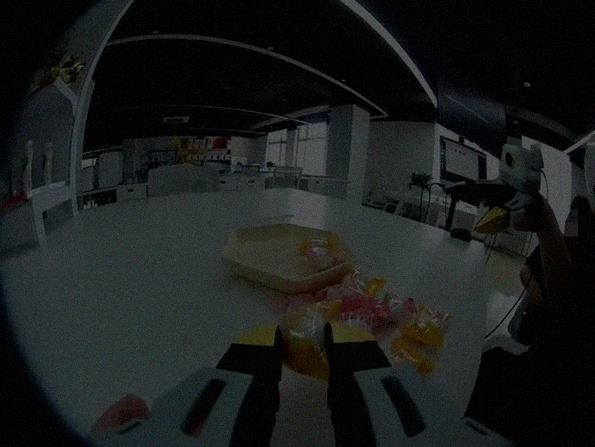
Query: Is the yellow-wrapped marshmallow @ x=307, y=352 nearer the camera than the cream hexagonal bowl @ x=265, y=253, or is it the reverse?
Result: the yellow-wrapped marshmallow
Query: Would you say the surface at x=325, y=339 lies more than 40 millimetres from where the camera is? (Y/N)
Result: Y
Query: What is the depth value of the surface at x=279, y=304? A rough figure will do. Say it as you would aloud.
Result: two hundred six millimetres
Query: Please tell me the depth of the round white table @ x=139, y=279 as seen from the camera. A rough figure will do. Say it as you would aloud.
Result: two hundred two millimetres
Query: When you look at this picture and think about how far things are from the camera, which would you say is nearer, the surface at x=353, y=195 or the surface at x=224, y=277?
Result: the surface at x=224, y=277
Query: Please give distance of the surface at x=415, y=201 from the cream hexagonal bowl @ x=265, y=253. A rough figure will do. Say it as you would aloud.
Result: two thousand twenty-two millimetres
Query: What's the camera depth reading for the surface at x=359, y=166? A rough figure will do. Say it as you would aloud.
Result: four thousand ninety-five millimetres
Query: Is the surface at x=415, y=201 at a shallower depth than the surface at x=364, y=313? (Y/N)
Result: N
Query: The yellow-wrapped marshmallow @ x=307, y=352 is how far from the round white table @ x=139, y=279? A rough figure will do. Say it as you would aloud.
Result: two hundred sixty-eight millimetres
